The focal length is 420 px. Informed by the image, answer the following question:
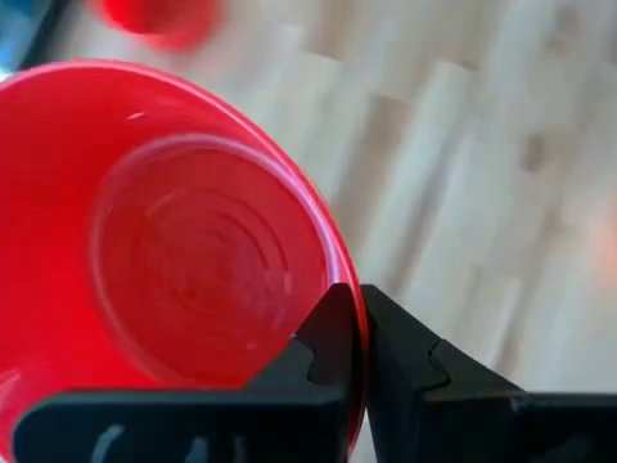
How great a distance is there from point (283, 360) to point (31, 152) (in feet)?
0.35

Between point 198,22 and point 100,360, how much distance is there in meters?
0.36

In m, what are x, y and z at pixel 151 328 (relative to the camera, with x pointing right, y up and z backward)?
(-0.057, -0.035, -0.152)

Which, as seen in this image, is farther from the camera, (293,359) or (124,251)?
(124,251)

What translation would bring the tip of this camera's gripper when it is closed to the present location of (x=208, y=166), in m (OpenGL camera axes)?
(-0.046, 0.041, -0.028)

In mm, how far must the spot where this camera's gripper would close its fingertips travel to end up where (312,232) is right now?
35

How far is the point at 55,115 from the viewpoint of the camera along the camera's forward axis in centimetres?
11.8

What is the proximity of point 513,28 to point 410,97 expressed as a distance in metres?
0.12

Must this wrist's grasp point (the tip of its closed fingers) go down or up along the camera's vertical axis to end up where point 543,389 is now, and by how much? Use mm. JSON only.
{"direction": "down", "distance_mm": 108}

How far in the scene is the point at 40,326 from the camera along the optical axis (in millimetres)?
142

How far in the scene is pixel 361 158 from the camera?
0.37 m

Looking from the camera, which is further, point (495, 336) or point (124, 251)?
point (495, 336)

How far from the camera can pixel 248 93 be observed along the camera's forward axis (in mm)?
396

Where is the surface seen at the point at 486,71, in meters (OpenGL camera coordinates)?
(0.163, 0.146, -0.374)

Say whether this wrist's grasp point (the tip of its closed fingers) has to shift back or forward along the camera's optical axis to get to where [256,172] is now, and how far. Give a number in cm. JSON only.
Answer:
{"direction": "forward", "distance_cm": 2.5}

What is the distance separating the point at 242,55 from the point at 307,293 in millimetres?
330

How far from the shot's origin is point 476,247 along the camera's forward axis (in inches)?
13.81

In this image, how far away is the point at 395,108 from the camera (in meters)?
0.38

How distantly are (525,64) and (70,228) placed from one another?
0.39 metres

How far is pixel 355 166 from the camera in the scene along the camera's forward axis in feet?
1.23

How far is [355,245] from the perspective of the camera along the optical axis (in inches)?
14.27

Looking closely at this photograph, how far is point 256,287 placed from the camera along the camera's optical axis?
5.71 inches

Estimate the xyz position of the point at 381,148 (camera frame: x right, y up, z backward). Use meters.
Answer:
(0.066, 0.074, -0.373)

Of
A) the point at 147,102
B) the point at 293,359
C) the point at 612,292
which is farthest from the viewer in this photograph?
the point at 612,292

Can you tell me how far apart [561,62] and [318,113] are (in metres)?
0.23

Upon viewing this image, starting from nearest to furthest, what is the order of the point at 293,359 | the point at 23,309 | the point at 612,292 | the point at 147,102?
the point at 293,359, the point at 147,102, the point at 23,309, the point at 612,292

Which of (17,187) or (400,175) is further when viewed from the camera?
(400,175)
